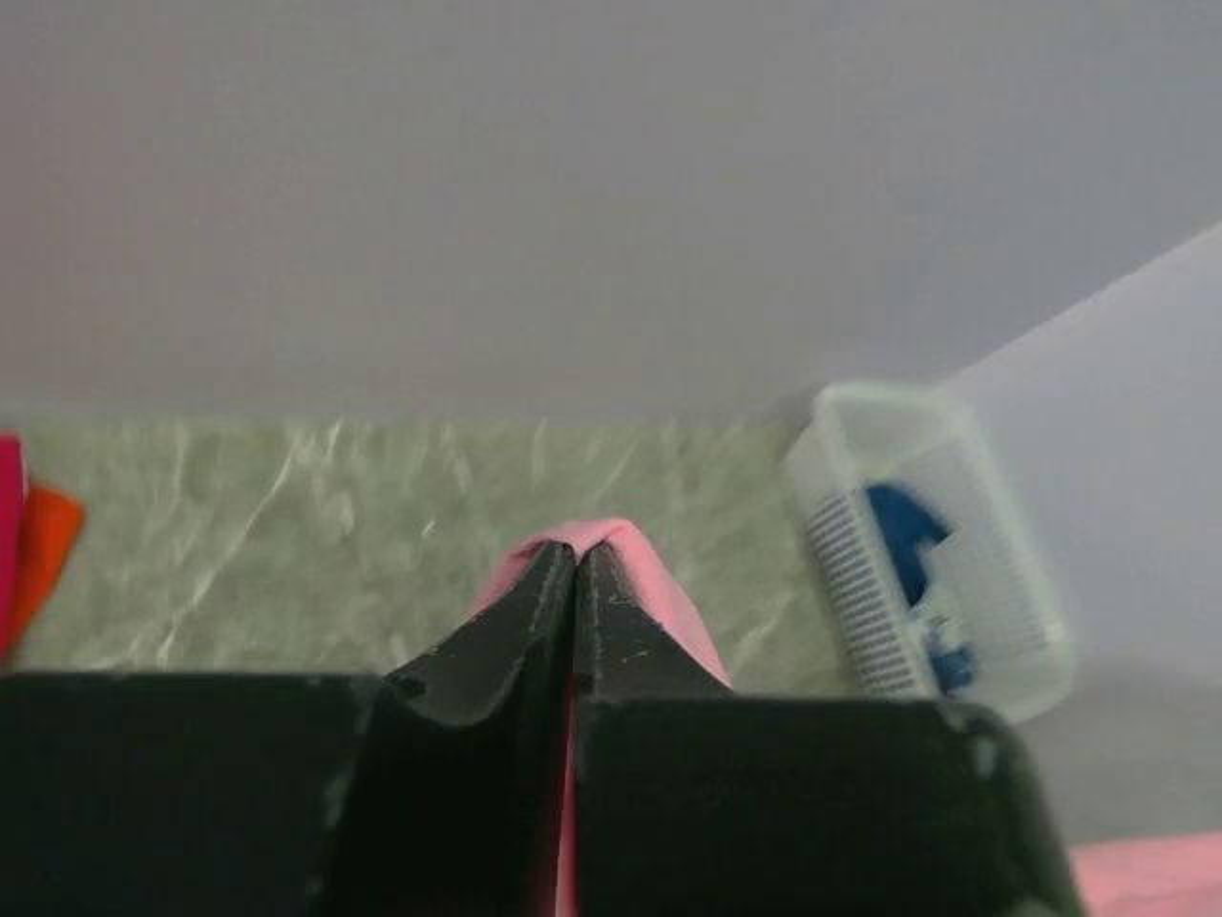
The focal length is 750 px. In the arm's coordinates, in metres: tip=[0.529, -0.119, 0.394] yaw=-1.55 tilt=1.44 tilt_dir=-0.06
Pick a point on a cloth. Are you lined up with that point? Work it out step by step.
Cloth: at (52, 516)
Where the gripper would land if lowered vertically: (245, 774)
Error right in the picture ≈ -0.138 m
Error up in the picture ≈ 0.125 m
Picture right, in the arm's axes = (cos(yaw), sin(yaw)) = (cos(-1.55), sin(-1.55)) = (0.021, -1.000)
Picture up, in the arm's axes = (-sin(yaw), cos(yaw)) = (1.000, 0.021)
Move = error right × picture right + error up × picture up = -0.138 × (0.021, -1.000) + 0.125 × (1.000, 0.021) = (0.122, 0.141) m
Goal = tip + move = (0.529, -0.119) + (0.122, 0.141) = (0.651, 0.022) m
Length of the move = √(0.122² + 0.141²) = 0.186 m
Lined up (within 0.02 m)? 0.186 ≥ 0.02, so no
